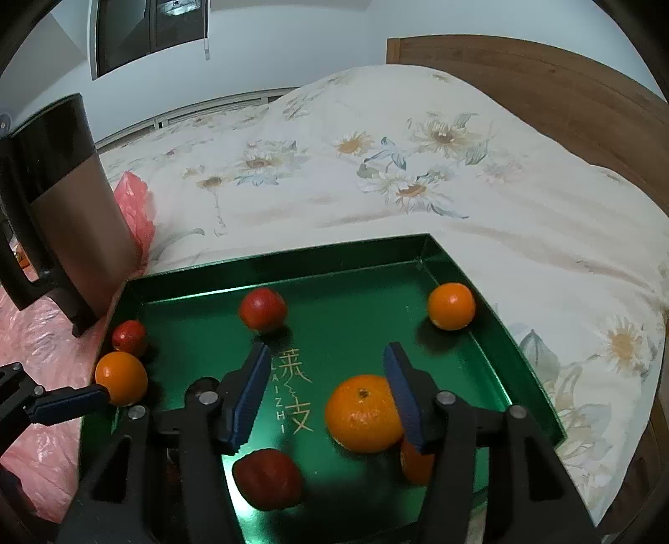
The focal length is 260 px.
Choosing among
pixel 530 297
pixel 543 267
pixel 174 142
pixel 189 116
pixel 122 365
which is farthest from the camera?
pixel 189 116

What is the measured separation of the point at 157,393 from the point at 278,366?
0.312 feet

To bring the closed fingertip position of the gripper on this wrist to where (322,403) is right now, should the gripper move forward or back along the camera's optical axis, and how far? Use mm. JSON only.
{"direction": "forward", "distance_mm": 19}

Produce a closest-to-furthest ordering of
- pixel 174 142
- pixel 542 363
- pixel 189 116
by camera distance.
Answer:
pixel 542 363, pixel 174 142, pixel 189 116

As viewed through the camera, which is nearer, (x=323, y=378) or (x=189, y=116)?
(x=323, y=378)

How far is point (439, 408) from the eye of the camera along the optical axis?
0.07 m

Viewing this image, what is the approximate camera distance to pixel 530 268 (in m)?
0.22

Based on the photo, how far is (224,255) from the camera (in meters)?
0.25

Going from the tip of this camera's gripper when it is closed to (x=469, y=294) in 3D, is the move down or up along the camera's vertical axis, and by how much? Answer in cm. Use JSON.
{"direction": "up", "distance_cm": 2.6}

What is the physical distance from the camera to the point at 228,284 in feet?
0.72

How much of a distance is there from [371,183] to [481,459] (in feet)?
1.17

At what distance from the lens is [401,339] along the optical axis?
0.18 meters

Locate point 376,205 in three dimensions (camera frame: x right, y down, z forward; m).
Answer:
(0.062, -0.095, 0.311)

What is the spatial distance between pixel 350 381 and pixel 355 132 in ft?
1.67

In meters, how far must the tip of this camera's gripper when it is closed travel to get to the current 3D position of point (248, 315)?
0.07

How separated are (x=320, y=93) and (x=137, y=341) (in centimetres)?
84.1

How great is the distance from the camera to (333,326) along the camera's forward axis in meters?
0.19

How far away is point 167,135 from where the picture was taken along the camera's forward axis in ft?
2.69

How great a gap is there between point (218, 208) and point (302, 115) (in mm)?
492

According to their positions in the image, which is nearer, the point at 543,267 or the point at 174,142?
the point at 543,267

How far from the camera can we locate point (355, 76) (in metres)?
0.63

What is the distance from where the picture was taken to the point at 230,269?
0.21 metres

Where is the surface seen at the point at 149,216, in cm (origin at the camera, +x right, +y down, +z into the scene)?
(-27.0, -9.8, 31.5)

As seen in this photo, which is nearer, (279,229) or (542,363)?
(542,363)

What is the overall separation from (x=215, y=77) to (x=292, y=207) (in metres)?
1.76

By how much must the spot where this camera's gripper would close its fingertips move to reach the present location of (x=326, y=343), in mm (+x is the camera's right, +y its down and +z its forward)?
(-1, 8, 52)

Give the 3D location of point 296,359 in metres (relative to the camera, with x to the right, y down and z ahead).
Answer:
(-0.021, 0.054, 0.172)
